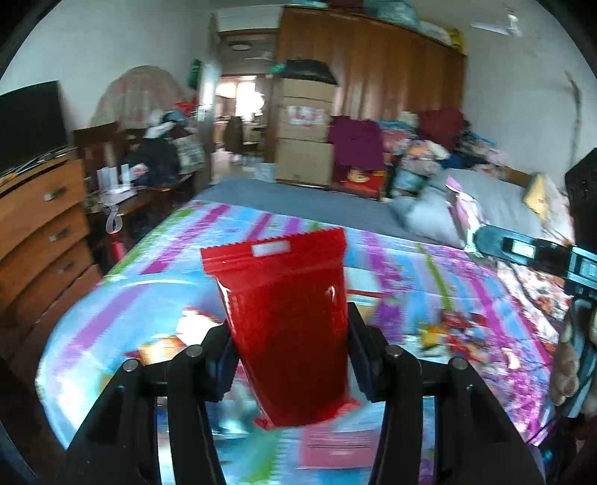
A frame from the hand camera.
From this vantage point, how far off is the point at (212, 118)?
A: 4.4 metres
B: 9.2 metres
C: 2.1 metres
D: 1.0 metres
-> C
What's the camera depth reading for the point at (421, 124)?
A: 1.5 metres
B: 0.8 metres
-> A
Camera-to-point at (378, 101) range?
A: 0.8 metres
B: 3.8 metres
C: 1.7 metres
-> C
please estimate depth for the point at (314, 273)
A rough figure will do.
-> 0.1 metres
